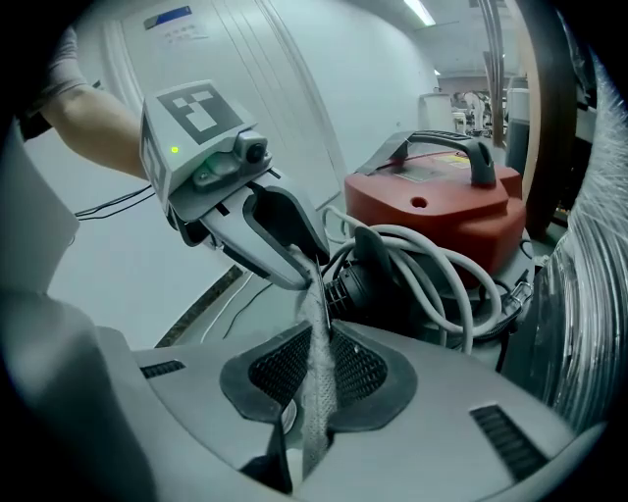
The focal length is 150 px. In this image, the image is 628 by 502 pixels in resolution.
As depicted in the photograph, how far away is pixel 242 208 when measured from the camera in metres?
0.103

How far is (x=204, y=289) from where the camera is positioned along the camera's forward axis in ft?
2.558

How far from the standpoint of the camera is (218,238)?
0.307 ft

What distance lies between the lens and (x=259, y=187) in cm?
12.0

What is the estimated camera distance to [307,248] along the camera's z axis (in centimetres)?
14.2

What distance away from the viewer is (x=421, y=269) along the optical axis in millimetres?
95

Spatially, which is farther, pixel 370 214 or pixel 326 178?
pixel 326 178

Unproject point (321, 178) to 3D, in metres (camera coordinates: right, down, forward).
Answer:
(0.010, -0.525, 1.041)

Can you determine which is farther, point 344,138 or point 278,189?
point 344,138

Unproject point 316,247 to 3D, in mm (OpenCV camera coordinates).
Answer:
(-3, -2, 137)

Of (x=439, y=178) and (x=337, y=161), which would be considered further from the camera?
(x=337, y=161)

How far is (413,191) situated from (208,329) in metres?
1.026

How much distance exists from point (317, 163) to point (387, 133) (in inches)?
41.55

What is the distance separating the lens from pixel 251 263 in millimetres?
104

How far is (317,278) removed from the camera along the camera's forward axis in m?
0.123

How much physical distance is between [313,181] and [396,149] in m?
0.956

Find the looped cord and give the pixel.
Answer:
(432,266)

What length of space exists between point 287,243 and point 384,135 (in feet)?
5.914
